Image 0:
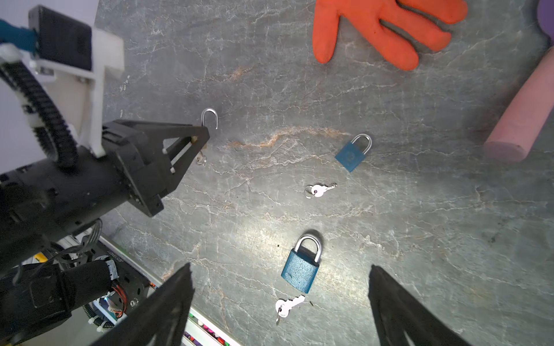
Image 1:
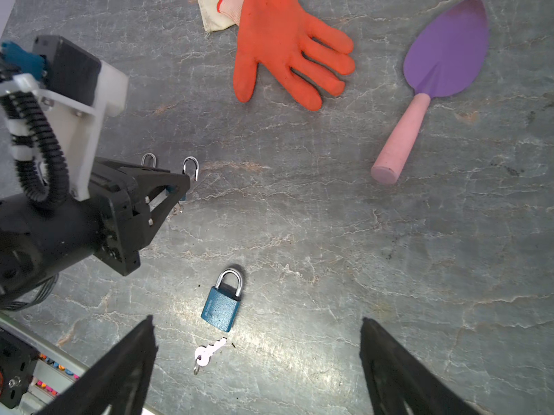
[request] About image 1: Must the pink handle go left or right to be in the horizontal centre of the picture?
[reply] left
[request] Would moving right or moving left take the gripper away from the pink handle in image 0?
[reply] left
